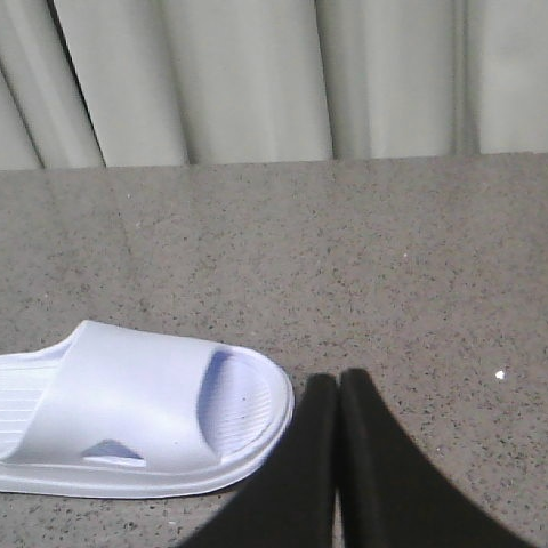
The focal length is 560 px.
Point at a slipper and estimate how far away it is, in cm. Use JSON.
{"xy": [113, 411], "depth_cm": 28.4}
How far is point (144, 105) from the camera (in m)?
0.604
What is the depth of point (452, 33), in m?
0.571
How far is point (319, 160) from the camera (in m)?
0.633
